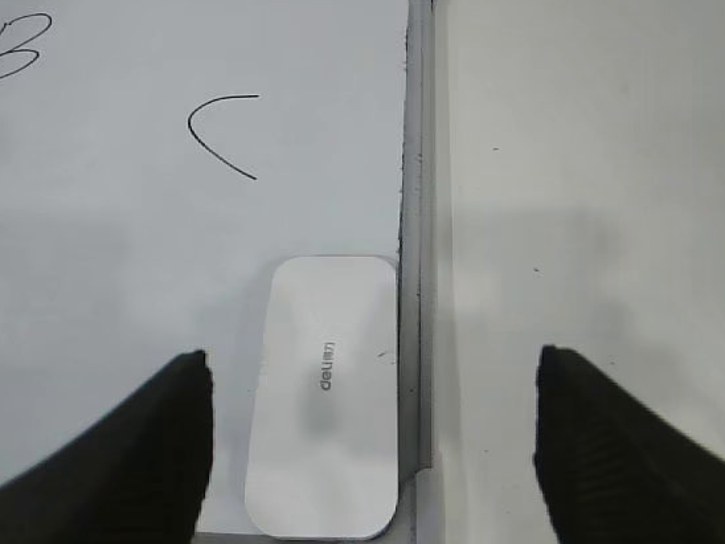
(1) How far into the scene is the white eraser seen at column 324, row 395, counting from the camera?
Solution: 274 millimetres.
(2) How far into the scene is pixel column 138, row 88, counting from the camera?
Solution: 433 millimetres.
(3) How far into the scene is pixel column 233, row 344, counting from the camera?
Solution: 325 millimetres.
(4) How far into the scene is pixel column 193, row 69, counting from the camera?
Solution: 441 millimetres.
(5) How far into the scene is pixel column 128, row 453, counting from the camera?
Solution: 85 millimetres.
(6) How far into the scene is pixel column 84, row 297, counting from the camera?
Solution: 344 millimetres.
